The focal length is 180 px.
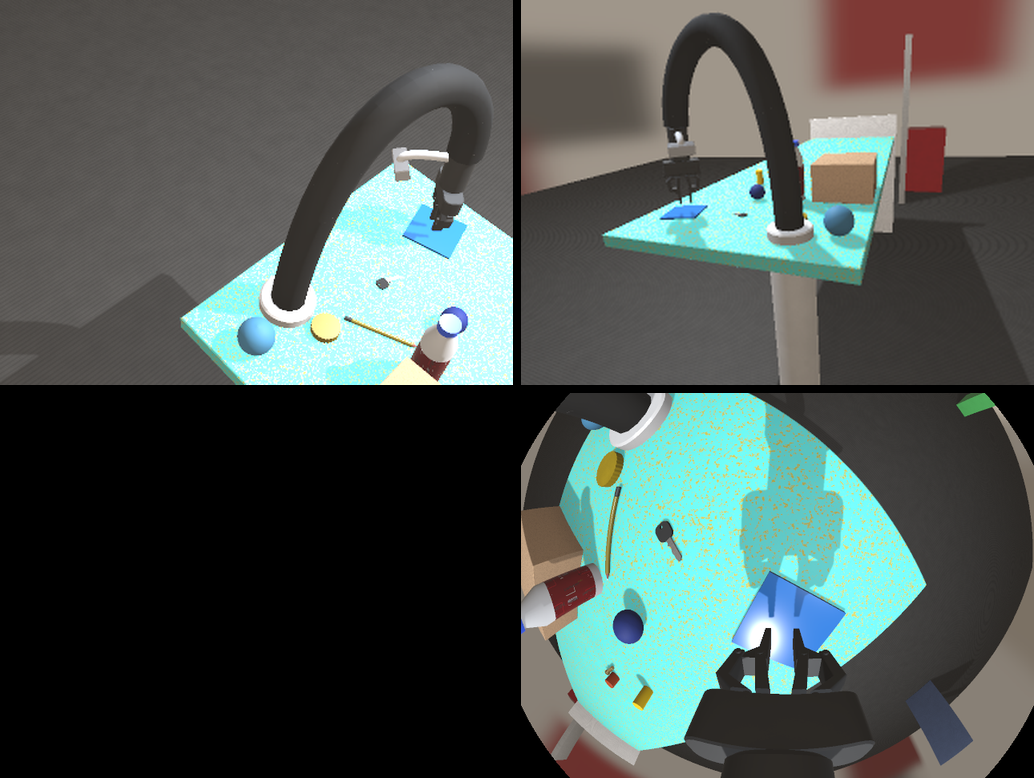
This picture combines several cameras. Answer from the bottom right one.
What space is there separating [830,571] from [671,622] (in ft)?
0.601

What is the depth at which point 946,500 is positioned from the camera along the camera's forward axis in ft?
2.259

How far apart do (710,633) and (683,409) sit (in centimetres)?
25.8

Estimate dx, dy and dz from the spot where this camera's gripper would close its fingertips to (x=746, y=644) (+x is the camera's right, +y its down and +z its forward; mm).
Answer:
(-37, 18, 29)

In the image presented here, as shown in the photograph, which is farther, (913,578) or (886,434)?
(886,434)

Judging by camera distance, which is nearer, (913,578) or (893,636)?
(913,578)

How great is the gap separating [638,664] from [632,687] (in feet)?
0.372

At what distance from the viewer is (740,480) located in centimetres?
13.3

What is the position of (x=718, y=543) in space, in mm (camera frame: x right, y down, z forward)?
(-54, -38, 151)

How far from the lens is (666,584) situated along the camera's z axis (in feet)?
0.535

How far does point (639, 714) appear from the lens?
11.00 inches

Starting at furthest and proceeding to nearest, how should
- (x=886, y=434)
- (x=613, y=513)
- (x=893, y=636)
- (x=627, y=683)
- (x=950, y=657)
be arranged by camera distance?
(x=950, y=657), (x=893, y=636), (x=886, y=434), (x=627, y=683), (x=613, y=513)

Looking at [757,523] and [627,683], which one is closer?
[757,523]

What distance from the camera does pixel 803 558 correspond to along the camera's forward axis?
15.6 cm

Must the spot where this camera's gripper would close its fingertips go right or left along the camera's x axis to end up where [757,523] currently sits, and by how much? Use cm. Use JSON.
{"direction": "left", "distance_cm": 2.2}

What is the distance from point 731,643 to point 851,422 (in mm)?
1098

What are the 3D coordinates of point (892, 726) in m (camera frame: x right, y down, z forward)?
(1.625, 1.988, 1.537)

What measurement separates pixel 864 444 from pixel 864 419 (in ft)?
0.619

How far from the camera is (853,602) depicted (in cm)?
17.0

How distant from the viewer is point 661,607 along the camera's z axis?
0.172 m

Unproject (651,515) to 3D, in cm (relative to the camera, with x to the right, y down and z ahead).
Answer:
(-13.1, -7.3, 14.0)

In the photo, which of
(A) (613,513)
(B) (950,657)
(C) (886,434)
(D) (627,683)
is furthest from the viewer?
(B) (950,657)

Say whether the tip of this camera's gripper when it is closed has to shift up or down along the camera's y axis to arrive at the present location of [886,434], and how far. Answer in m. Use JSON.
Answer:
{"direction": "up", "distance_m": 0.898}

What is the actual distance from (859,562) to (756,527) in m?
0.102

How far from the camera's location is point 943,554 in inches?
31.75

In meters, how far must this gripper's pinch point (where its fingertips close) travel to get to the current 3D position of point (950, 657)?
2.269

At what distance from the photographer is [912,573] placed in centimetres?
16.0
